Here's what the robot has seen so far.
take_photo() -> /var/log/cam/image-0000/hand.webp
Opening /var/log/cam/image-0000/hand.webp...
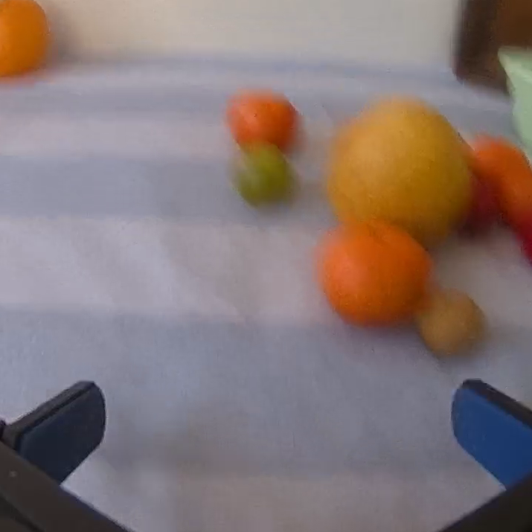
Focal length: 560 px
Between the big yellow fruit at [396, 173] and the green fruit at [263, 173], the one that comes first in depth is the big yellow fruit.
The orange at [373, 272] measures 4 centimetres across.
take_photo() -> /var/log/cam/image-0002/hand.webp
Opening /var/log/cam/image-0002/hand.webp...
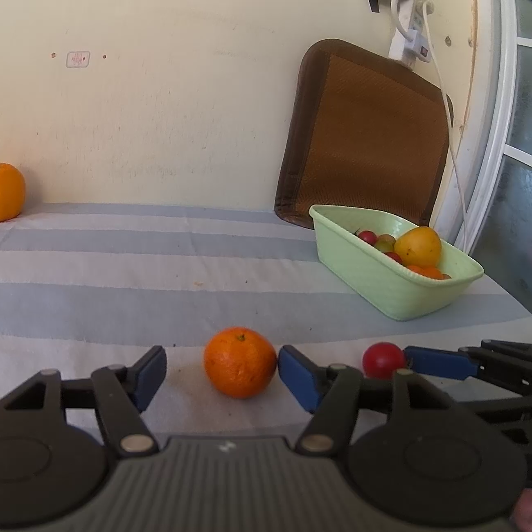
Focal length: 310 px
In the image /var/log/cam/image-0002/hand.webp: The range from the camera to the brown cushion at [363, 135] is 43 centimetres.
